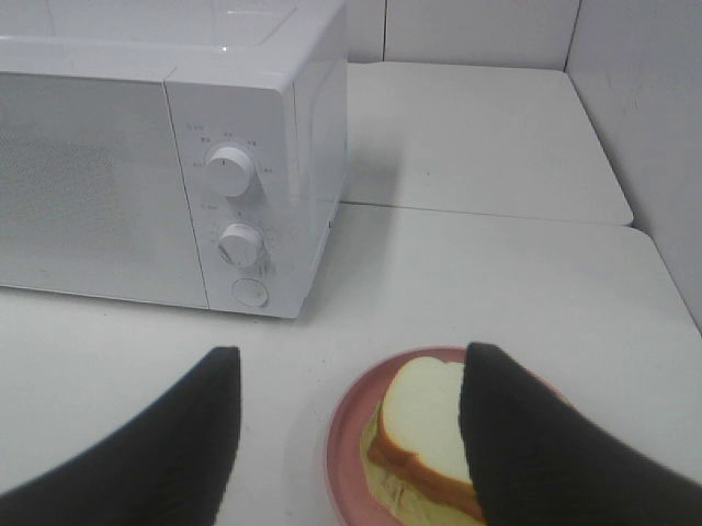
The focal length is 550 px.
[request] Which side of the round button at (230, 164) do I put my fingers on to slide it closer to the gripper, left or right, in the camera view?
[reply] left
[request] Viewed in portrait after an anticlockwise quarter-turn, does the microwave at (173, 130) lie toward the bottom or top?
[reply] bottom
